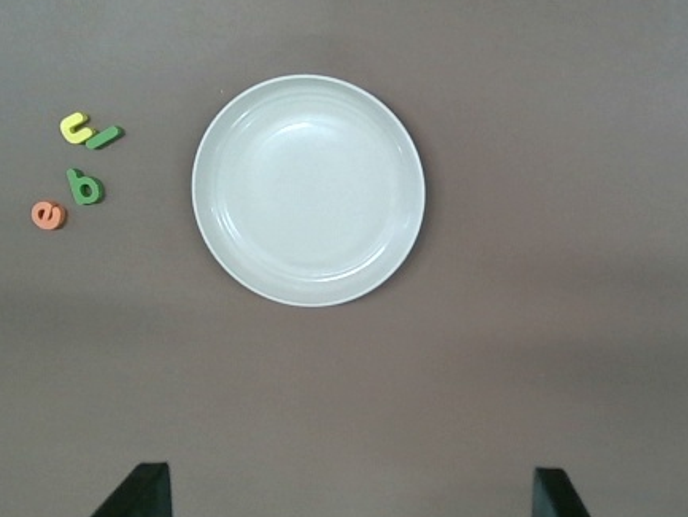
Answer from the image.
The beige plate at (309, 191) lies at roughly 55.1 centimetres from the camera.
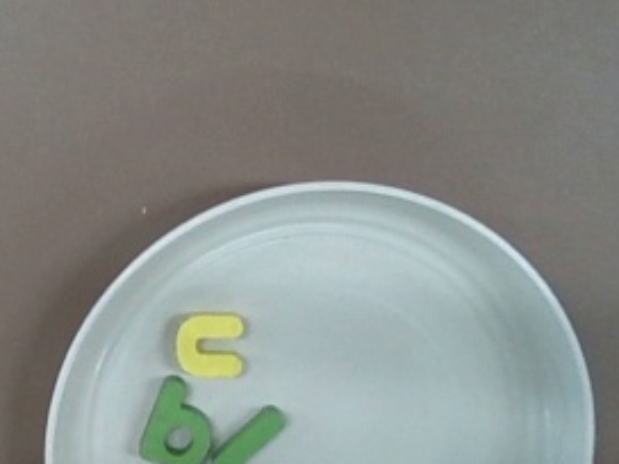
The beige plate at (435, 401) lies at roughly 34.4 centimetres from the camera.
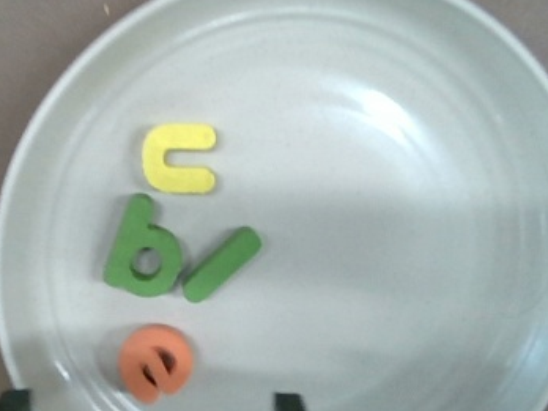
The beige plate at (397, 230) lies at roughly 22.7 centimetres from the camera.
